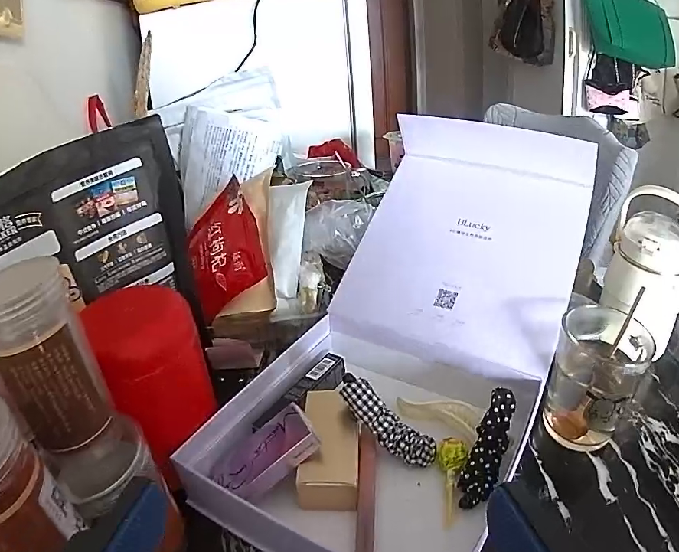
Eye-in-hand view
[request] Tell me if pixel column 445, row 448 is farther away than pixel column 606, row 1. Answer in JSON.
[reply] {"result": false}
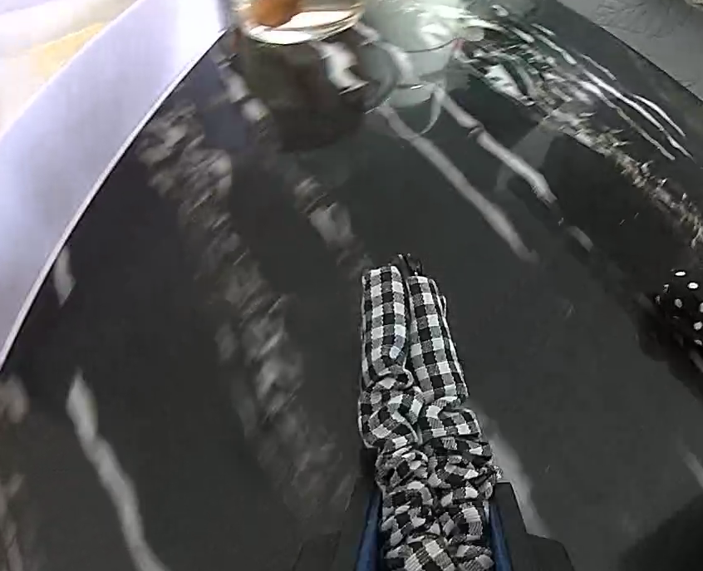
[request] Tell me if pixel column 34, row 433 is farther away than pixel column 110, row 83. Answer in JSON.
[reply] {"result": false}
